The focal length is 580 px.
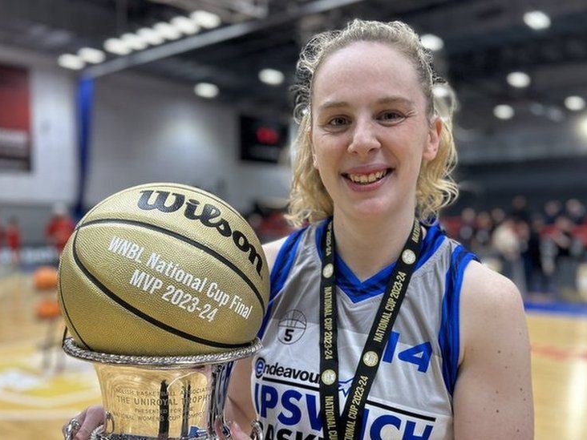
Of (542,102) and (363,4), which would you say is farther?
(542,102)

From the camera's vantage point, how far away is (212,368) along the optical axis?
2.70 ft

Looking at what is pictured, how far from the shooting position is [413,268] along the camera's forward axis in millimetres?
991

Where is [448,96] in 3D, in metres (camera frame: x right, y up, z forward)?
(0.39, 0.31, 1.45)

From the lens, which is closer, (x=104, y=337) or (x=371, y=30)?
(x=104, y=337)

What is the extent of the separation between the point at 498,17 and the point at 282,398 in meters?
10.6

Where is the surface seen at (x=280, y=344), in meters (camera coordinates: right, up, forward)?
(-0.02, -0.22, 1.04)

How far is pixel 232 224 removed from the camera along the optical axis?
912mm

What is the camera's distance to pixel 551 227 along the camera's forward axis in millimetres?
10430

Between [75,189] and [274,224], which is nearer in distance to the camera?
[75,189]

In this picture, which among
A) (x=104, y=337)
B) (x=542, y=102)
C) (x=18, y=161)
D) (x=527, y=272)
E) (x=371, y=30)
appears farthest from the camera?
(x=542, y=102)

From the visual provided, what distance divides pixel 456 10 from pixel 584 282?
525 centimetres

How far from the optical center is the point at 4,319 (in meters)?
6.59

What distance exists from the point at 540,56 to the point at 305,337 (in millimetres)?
13320

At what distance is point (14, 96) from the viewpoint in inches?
494

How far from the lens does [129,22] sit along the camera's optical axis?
1131 cm

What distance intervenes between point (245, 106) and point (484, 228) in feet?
28.5

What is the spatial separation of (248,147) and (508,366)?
16603 mm

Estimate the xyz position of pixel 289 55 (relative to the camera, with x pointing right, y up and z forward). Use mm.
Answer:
(-94, 3711, 13057)

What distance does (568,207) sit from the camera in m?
13.7

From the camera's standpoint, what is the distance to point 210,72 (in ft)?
47.0

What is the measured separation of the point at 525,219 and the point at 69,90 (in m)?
10.3

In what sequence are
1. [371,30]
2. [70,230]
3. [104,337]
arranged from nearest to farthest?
[104,337] < [371,30] < [70,230]
